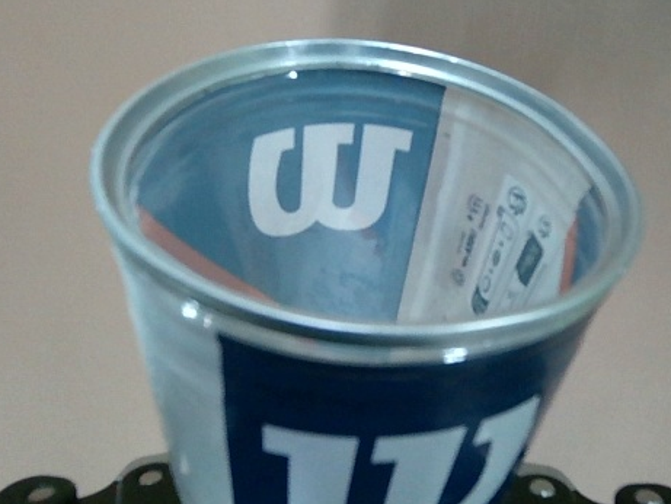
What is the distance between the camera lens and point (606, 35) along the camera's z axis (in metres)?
0.21

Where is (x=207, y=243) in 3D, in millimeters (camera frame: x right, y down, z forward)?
(-28, -2, 129)

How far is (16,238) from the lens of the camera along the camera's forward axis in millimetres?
313

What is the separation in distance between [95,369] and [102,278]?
0.06m

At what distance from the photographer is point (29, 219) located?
30.7 cm

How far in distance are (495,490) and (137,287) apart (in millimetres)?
63

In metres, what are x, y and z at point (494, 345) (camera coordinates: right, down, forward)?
(0.019, 0.011, 0.067)

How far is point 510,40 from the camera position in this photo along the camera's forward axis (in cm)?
22.4

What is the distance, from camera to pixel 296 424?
0.07 m

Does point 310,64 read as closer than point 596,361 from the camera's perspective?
Yes

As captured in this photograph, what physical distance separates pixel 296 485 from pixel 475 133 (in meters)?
0.08

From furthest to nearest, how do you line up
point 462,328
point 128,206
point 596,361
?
point 596,361
point 128,206
point 462,328

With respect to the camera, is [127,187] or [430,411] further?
[127,187]

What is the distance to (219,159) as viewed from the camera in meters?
0.12

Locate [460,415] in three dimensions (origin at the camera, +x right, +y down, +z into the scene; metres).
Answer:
(0.016, 0.021, 0.072)

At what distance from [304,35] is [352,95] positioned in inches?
5.52

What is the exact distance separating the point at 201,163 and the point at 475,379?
0.259ft

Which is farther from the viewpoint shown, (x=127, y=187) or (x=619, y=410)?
(x=619, y=410)

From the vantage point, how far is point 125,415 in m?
0.34

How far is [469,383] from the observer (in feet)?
0.22

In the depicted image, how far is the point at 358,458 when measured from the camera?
0.07 meters

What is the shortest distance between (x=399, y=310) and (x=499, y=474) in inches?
2.19

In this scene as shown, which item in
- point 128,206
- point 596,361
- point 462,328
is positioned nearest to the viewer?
point 462,328
